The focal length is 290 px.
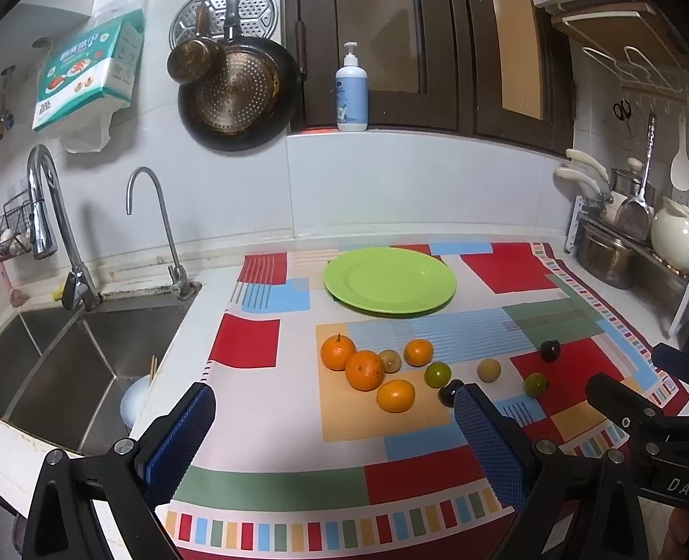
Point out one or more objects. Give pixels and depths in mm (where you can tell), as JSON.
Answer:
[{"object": "empty green plate", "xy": [389, 281], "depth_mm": 489}, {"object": "pump bottle", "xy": [351, 93], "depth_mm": 458}, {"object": "steel sink", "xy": [45, 360]}, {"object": "colourful patterned mat", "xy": [291, 427], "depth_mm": 250}]

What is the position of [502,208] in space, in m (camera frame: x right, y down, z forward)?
(0.366, -0.172, 0.591)

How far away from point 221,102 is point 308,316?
389mm

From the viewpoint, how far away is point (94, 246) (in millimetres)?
512

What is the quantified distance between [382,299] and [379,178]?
249mm

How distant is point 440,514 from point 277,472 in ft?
0.470

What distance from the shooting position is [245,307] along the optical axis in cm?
42.2

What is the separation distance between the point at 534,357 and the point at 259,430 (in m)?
0.346

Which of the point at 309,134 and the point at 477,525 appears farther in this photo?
the point at 309,134

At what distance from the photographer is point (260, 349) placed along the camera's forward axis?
0.348m

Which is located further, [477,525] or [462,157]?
[462,157]

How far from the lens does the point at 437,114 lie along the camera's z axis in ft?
1.779

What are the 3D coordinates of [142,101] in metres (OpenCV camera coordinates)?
(-0.391, -0.366, 0.389)

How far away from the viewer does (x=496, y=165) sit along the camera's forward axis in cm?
54.0

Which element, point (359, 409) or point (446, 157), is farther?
point (446, 157)

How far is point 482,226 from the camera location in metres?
0.606

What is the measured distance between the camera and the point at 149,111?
0.405 m

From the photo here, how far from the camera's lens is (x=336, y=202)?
1.822 ft
